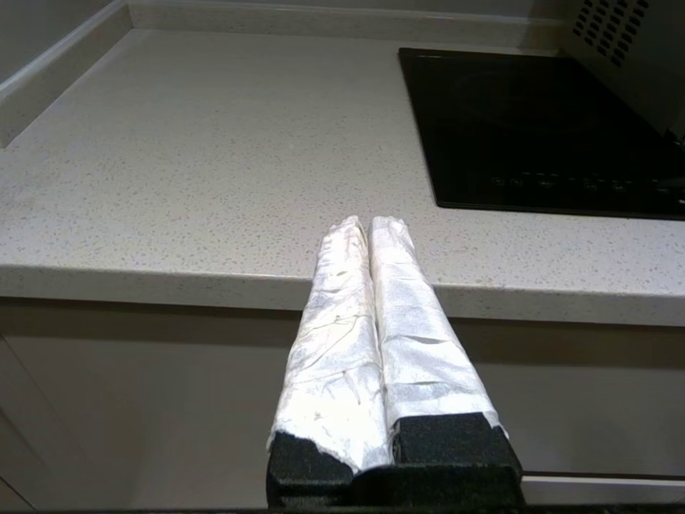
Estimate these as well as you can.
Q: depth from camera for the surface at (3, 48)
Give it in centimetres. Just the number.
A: 48
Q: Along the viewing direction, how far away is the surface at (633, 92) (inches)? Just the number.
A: 24
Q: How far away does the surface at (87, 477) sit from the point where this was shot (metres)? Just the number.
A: 0.64
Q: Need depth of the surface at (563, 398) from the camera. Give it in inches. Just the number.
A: 19
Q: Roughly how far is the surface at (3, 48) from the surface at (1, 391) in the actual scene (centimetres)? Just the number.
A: 37
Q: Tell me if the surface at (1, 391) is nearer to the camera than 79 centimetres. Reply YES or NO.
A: YES
